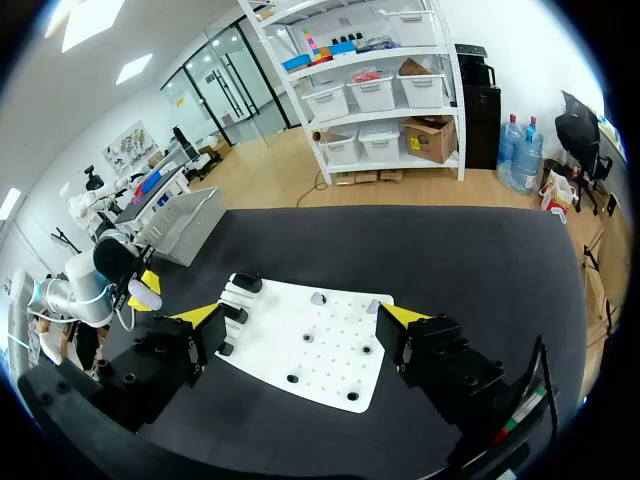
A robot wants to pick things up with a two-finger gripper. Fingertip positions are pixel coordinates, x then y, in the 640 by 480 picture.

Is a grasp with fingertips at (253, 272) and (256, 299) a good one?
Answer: Yes

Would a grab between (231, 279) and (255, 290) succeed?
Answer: No

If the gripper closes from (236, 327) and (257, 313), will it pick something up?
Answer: Yes

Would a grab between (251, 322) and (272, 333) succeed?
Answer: No

